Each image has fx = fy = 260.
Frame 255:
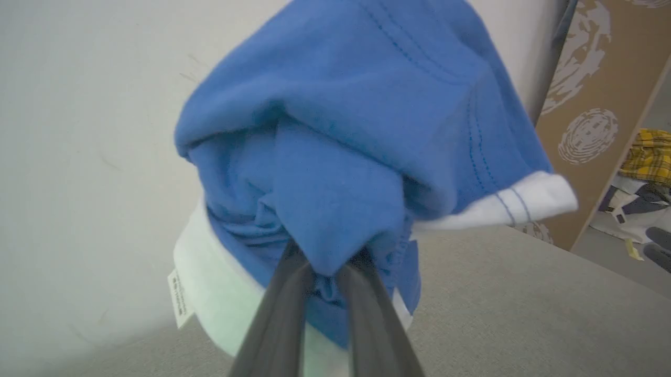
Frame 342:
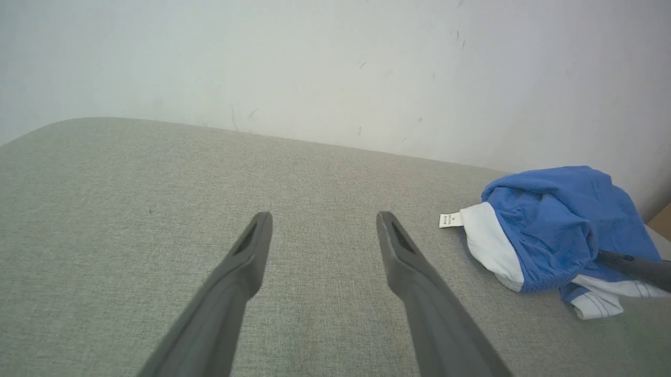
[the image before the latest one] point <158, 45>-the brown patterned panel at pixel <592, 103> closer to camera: Point <158, 45>.
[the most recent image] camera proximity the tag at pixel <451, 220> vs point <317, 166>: The tag at pixel <451, 220>.
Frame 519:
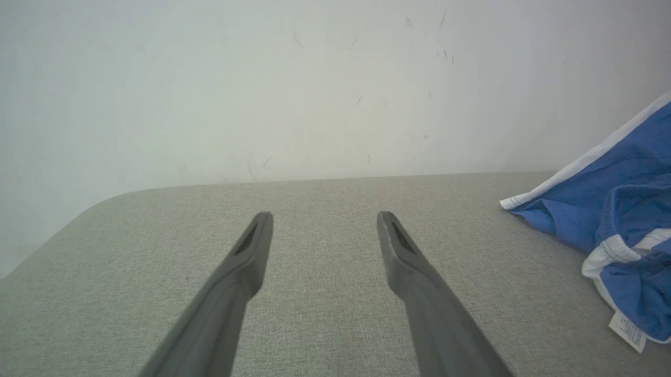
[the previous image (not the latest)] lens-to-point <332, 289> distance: 19.7 centimeters.
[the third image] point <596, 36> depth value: 50.4 centimeters.
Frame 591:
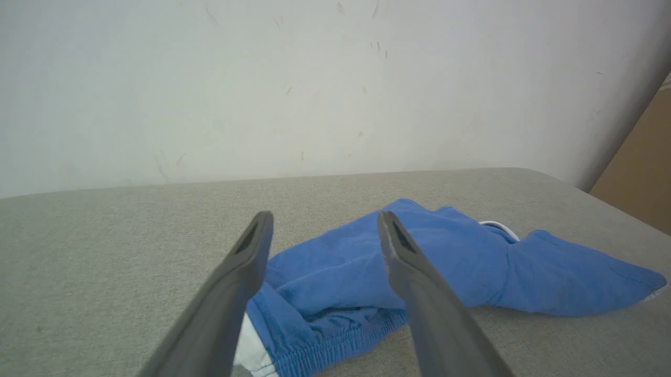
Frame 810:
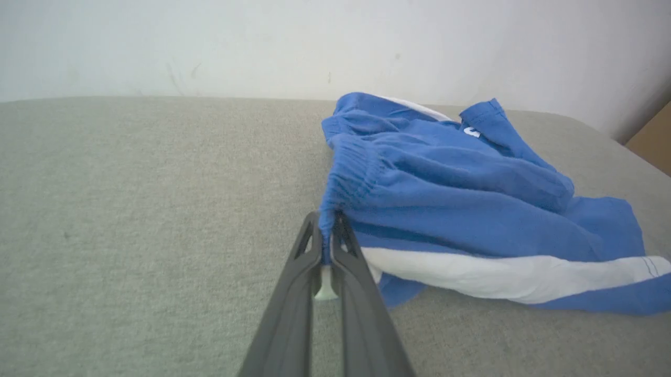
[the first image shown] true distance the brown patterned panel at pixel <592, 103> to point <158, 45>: 113.8 centimeters.
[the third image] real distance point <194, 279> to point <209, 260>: 2.6 centimeters.
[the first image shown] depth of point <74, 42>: 26.4 centimeters.
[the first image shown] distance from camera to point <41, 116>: 27.0 centimeters.
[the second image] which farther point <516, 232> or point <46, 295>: Point <516, 232>.
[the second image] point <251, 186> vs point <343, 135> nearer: Point <251, 186>.
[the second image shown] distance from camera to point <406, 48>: 48.4 centimeters.
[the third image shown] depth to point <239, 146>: 54.8 centimeters.
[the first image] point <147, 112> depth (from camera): 32.3 centimeters.
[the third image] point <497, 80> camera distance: 53.2 centimeters.
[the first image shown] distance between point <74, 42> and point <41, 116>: 9.0 centimeters.
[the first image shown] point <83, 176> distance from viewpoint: 30.9 centimeters.
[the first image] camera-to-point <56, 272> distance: 32.8 centimeters.
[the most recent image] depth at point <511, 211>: 16.1 centimeters.
